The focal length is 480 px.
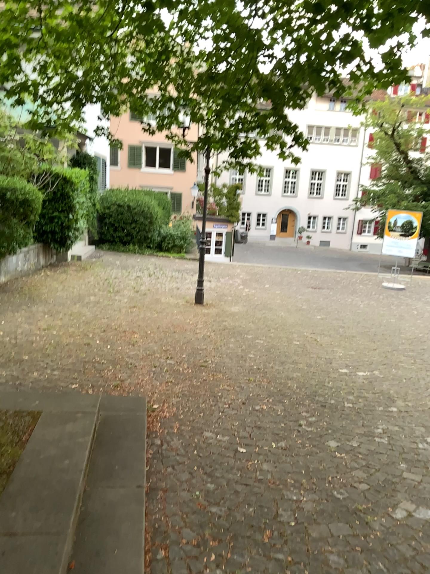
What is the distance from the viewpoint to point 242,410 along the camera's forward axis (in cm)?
411

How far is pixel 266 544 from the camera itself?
2395 millimetres

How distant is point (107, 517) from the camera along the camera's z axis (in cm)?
236

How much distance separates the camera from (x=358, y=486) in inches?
118

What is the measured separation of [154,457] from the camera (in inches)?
126

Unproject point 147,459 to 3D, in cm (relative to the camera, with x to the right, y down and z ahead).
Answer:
(-45, 115, 316)

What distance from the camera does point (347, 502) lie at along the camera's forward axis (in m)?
2.81

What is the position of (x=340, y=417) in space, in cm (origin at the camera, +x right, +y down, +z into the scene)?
(107, 113, 409)

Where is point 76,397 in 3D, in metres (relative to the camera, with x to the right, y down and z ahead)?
(-1.00, 0.79, 3.40)

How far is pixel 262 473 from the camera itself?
10.1 feet

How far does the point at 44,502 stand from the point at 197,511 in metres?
0.84

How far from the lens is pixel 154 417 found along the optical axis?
3.81m

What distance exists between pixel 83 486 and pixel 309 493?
4.38ft

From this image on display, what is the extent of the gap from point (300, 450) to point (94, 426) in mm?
1461

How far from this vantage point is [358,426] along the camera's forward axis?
3.93 meters
